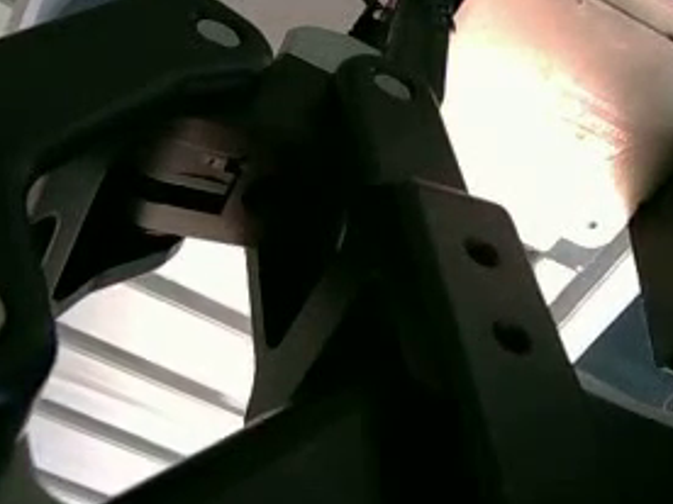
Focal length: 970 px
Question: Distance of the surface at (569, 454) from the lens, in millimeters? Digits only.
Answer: 73

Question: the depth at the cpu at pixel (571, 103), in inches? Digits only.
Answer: 6

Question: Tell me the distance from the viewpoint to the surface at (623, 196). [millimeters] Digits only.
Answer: 152

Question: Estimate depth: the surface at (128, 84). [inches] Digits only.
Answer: 4

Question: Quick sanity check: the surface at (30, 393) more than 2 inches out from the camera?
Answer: Yes

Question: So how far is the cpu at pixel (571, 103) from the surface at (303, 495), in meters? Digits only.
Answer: 0.09

